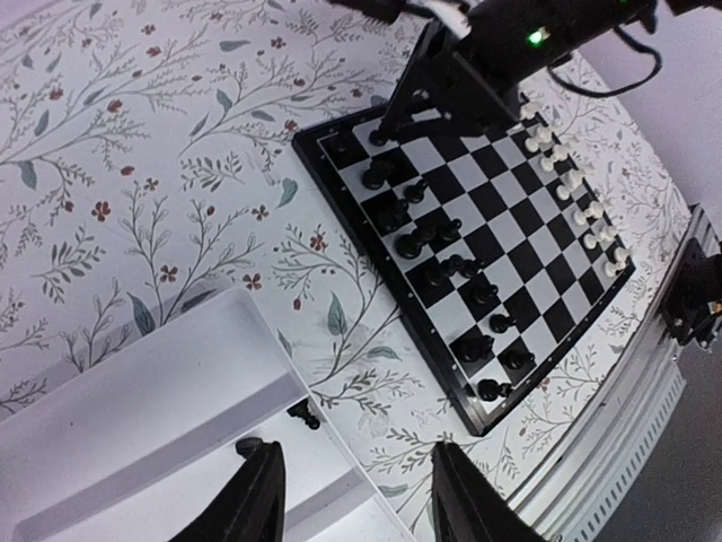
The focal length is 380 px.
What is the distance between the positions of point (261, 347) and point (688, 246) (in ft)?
2.022

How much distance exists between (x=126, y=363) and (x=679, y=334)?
1.947 ft

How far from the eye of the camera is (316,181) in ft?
1.000

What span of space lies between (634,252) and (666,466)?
275 millimetres

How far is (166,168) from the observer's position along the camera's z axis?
27.5 centimetres

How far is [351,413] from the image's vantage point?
259mm

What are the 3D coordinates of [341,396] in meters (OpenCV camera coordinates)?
(-0.012, 0.093, 0.262)

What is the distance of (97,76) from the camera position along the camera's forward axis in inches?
11.02

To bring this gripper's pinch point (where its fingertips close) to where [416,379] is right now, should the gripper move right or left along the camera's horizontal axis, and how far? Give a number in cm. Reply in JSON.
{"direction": "right", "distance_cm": 4.4}

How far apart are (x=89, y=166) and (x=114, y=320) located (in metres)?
0.132

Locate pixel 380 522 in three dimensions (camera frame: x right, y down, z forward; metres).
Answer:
(0.017, 0.188, 0.238)

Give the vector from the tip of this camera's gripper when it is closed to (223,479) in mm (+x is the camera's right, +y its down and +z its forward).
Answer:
(-90, 92, 127)

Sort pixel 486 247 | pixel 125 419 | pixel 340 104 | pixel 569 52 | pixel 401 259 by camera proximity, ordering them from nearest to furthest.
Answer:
pixel 569 52, pixel 125 419, pixel 401 259, pixel 486 247, pixel 340 104

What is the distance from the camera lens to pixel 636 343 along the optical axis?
0.356 m

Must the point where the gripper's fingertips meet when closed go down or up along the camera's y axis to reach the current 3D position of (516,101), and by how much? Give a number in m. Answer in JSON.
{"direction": "up", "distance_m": 0.154}

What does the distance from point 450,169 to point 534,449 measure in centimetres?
25.9

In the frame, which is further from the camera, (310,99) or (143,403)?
(310,99)

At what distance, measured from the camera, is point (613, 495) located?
0.957 feet

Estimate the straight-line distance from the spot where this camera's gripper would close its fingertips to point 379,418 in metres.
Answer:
0.180

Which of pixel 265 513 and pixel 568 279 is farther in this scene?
pixel 568 279

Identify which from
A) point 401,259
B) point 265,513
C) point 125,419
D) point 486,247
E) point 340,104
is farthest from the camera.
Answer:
point 340,104

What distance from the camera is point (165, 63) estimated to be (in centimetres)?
30.1

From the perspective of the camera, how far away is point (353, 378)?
26.8cm

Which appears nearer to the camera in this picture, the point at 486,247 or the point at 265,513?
the point at 265,513

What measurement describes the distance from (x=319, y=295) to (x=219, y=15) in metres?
0.319

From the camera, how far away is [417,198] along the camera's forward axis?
299mm

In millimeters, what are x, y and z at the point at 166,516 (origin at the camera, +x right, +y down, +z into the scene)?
(-130, 171, 201)
